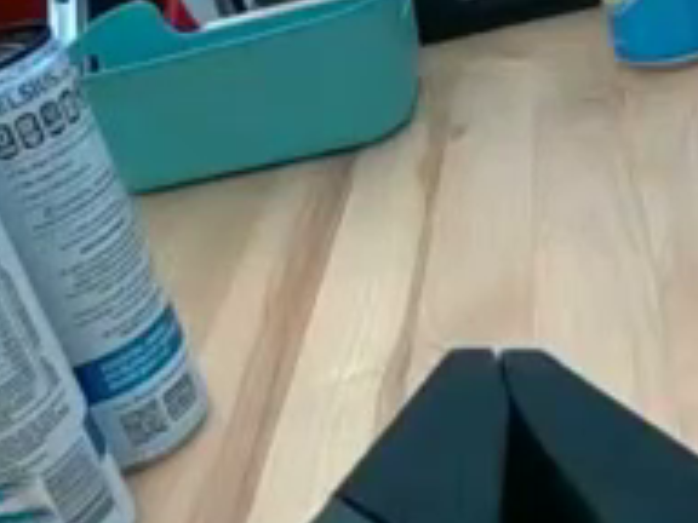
Need depth of pixel (587, 263) from the camera. I need it in mm. Just the number. 467
Find the distance between pixel (89, 441) and the camera. I need it in mm. Just the number. 381
please estimate depth for pixel (361, 328)
I need it in mm. Just the number. 476
What is the Euclidean distance between pixel (361, 328) and pixel (587, 263) in mm? Just the number. 93
Pixel (318, 99): how much farther than pixel (547, 415) in mm? Just the number. 539
How much larger is the depth of pixel (638, 85) than that of pixel (667, 245) in mm? Just the number. 148
